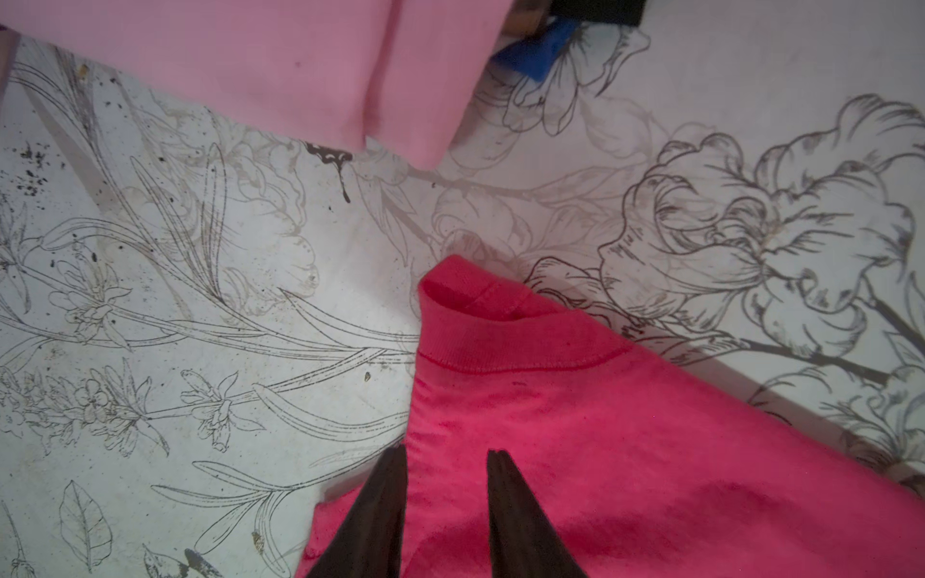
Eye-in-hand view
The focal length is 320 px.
how far left right up down to get on the crimson cloth located at (676,484)
I need it in centimeters. Round it. Answer in JSON. Positive means right and up.
Answer:
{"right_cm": 9, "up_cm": -3}
From this vantage point, how far off is the crimson cloth located at (676,484) in centimeters? Round it. Answer in JSON.
Answer:
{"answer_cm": 12}
